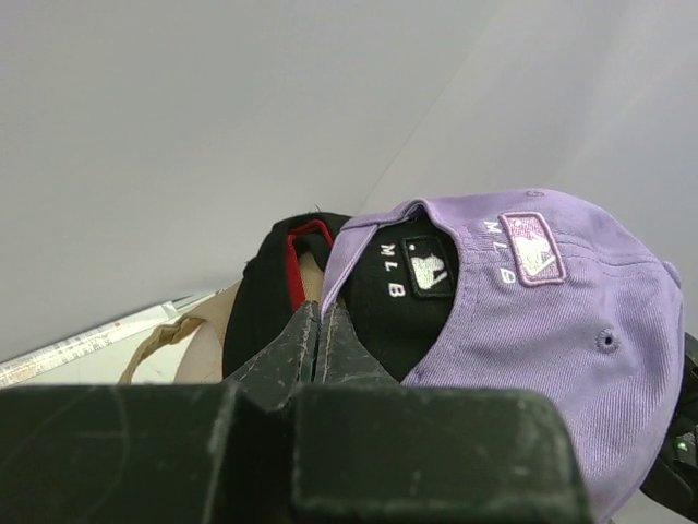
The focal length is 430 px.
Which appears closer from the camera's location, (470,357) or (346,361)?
(346,361)

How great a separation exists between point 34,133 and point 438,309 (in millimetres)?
345

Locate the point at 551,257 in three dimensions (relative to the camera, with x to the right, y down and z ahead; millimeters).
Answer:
(71, -3, 143)

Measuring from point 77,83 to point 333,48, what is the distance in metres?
0.279

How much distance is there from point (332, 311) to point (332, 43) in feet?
1.445

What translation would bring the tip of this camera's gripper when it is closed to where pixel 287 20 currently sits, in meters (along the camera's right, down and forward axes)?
(-0.047, -0.256, 0.264)

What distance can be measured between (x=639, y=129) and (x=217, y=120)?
57.1cm

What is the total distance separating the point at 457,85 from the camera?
739 millimetres

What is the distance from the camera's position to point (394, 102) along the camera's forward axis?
2.235 feet

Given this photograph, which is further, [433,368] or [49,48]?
[49,48]

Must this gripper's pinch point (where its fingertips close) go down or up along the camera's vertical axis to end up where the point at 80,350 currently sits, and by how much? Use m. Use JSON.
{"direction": "down", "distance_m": 0.092}

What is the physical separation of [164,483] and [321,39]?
510 mm

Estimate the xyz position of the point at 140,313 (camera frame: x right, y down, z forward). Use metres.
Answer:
(-0.294, 0.069, 0.623)

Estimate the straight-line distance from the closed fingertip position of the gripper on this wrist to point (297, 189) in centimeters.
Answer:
55.7

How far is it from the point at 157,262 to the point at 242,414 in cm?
58.6

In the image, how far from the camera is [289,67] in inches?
18.29

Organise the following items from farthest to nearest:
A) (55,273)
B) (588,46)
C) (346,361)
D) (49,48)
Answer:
(588,46), (55,273), (49,48), (346,361)

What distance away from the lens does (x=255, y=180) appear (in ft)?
1.922

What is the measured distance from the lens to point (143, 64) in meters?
0.346

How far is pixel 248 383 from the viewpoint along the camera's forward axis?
7.9 cm

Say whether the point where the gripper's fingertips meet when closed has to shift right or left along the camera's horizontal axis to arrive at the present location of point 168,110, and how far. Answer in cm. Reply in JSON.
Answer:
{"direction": "left", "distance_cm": 15.6}

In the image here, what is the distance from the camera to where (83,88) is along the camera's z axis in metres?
0.326

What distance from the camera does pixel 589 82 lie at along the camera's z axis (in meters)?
0.617

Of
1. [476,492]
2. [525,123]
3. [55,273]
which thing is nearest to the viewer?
[476,492]

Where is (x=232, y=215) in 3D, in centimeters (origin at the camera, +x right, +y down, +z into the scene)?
(-15.5, -7.3, 61.5)

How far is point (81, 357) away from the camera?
21.18 inches

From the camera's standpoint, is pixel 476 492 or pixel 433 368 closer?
pixel 476 492
